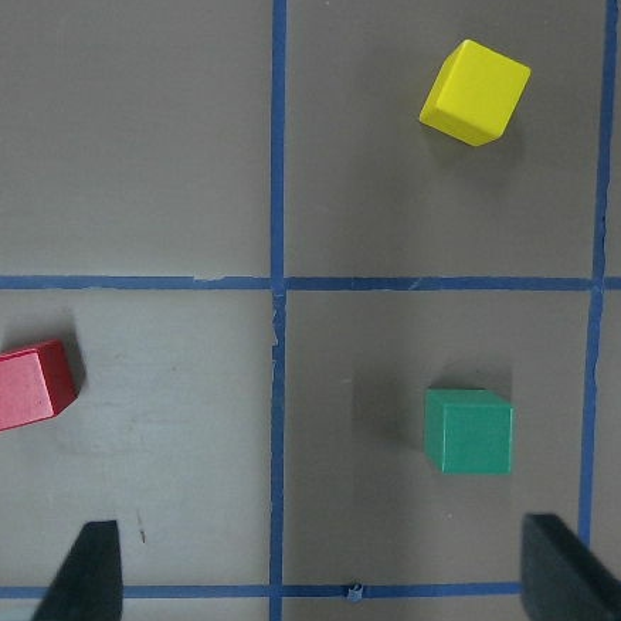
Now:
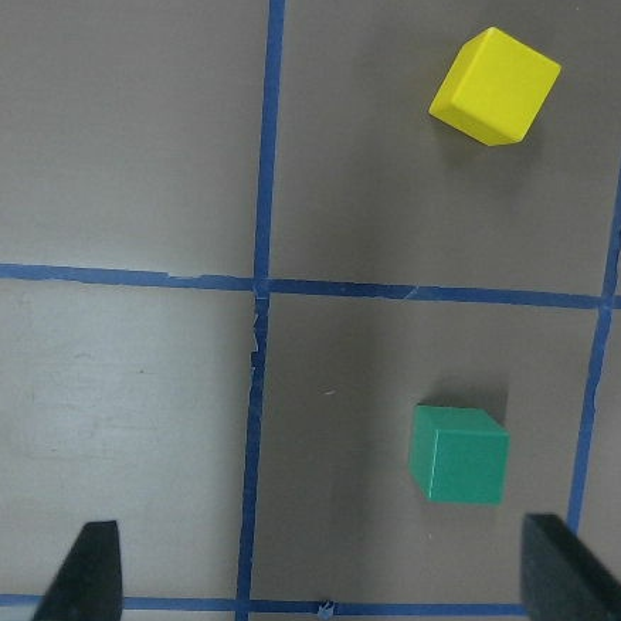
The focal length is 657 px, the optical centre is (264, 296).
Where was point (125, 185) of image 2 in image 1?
[152, 200]
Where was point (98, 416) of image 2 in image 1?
[136, 411]
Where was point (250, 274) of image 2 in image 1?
[267, 274]
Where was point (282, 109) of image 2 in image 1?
[288, 126]
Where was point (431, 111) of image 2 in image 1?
[421, 118]
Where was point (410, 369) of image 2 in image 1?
[419, 355]
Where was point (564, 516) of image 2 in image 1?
[578, 491]
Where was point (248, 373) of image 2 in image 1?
[270, 366]
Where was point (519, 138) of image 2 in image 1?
[498, 134]
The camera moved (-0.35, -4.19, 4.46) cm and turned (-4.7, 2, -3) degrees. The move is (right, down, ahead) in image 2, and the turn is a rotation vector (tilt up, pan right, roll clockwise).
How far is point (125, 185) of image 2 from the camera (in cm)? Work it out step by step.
Match in image 1: (152, 200)
Lens distortion: small
Without the rotation = (152, 200) rotated by (4.7, -2, 3) degrees = (133, 137)
Shift in y = 137 - 185 = -48 px
Pixels from centre = 137 - 296 = -159 px
Depth = (focal length * move down - pixels from centre * move ahead) / shift = (657 * (-4.19) - (-159) * 4.46) / (-48) = (-2752.83 - (-709.14)) / (-48) = -2043.69 / (-48) = 42.6 cm
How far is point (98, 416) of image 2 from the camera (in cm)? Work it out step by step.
Match in image 1: (136, 411)
Lens distortion: small
Without the rotation = (136, 411) rotated by (4.7, -2, 3) degrees = (109, 349)
Shift in y = 349 - 416 = -67 px
Pixels from centre = 349 - 296 = 53 px
Depth = (focal length * move down - pixels from centre * move ahead) / shift = (657 * (-4.19) - 53 * 4.46) / (-67) = (-2752.83 - 236.38) / (-67) = -2989.21 / (-67) = 44.6 cm
